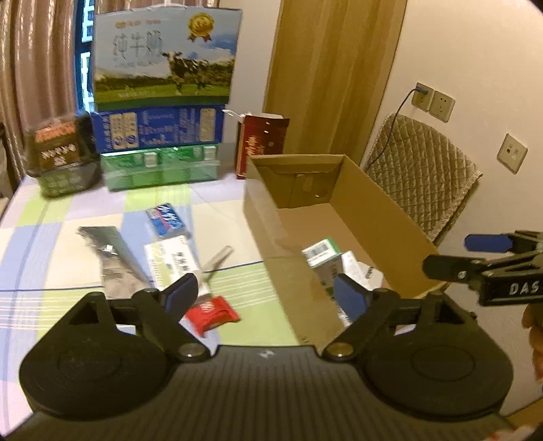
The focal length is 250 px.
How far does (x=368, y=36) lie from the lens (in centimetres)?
65.7

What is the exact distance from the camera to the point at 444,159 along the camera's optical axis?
632 millimetres

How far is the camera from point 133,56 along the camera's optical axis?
341mm

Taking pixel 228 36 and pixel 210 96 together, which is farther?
pixel 210 96

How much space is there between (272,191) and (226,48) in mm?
297

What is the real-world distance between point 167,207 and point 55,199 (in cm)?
31.6

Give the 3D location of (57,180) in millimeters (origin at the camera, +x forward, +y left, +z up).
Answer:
(419, 467, 81)

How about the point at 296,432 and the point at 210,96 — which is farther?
the point at 210,96

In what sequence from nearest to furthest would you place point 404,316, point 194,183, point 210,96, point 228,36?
point 404,316, point 228,36, point 210,96, point 194,183

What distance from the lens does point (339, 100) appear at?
2.635 feet

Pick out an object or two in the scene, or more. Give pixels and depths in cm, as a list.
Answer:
- white box [170, 258]: 37.3 cm
- silver foil pouch [112, 258]: 31.2 cm
- dark snack box [58, 146]: 38.0 cm
- blue packet [166, 219]: 42.7 cm
- dark red box [261, 142]: 54.1 cm
- red packet [212, 314]: 31.8 cm

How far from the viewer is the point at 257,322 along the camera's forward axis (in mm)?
342

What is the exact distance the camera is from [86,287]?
321 millimetres

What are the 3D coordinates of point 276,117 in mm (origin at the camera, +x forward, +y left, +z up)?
(508, -20, 210)

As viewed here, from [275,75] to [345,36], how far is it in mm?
283

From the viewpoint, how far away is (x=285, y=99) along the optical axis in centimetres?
72.9

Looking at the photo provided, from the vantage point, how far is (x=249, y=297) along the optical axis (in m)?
0.374

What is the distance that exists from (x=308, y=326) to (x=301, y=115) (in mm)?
691
